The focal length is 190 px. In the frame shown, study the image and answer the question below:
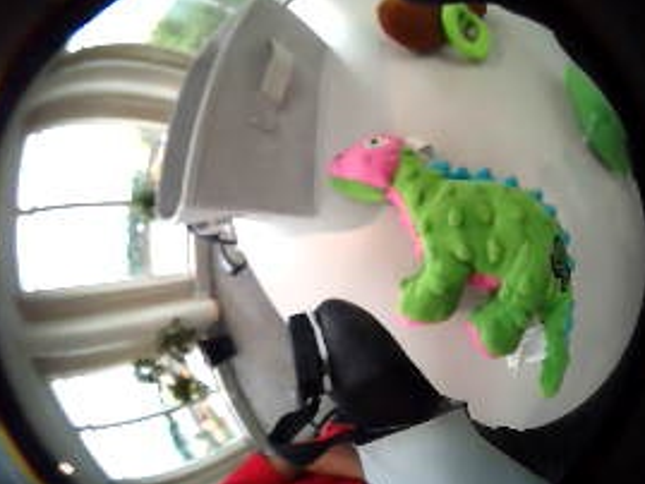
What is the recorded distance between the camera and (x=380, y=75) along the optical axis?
163 millimetres

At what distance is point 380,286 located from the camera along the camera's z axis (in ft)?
0.628

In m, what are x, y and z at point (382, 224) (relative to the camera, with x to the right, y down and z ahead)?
(0.061, -0.018, 0.186)

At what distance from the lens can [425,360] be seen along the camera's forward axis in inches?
6.28

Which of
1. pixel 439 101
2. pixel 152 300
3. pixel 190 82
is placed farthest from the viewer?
pixel 152 300

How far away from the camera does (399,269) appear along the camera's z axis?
7.05 inches

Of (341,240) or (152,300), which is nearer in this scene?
(341,240)

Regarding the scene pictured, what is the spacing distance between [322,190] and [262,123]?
0.351 feet

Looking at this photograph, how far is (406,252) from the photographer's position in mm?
174

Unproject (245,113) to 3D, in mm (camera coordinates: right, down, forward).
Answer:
(-65, -116, 135)

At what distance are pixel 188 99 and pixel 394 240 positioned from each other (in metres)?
0.403

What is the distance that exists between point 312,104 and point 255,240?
0.246 metres

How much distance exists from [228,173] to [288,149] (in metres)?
0.076

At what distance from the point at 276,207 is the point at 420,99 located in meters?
0.184

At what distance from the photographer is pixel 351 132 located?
197mm

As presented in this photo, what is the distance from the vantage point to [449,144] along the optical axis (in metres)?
0.137

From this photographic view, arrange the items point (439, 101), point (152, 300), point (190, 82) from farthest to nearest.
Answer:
point (152, 300), point (190, 82), point (439, 101)

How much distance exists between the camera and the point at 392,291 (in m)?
0.184

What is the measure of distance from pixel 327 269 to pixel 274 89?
21.4cm

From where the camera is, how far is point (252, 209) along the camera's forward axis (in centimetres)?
15.7

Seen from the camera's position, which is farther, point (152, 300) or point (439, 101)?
point (152, 300)

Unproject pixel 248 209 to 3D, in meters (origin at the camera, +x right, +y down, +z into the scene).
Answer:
(-0.064, -0.028, 0.152)
